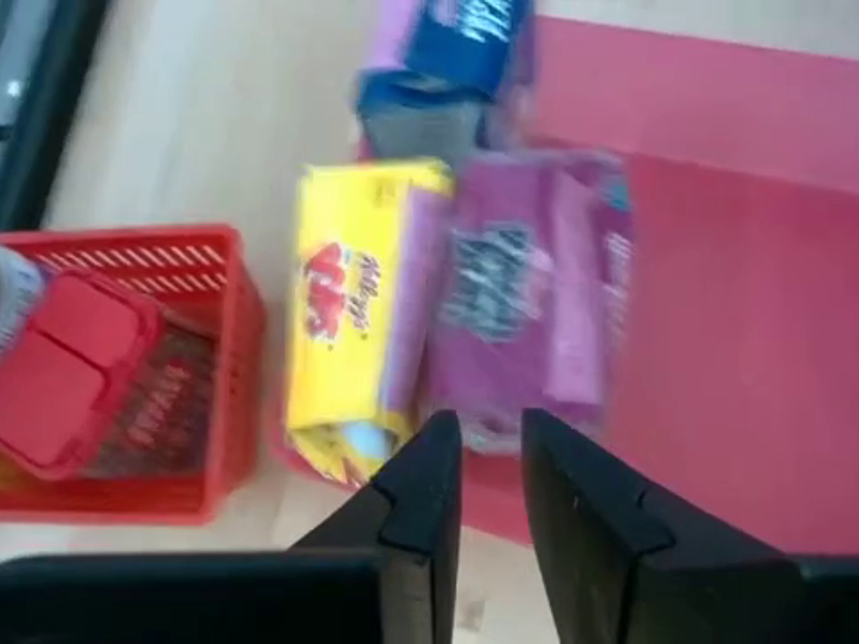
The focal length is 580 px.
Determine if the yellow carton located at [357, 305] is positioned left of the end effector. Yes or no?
Yes.

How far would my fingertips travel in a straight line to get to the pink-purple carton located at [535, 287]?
4.1cm.

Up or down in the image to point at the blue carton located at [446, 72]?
Up.

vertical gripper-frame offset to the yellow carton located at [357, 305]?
1.6cm up.

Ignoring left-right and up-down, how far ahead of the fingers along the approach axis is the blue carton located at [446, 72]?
6.2cm.

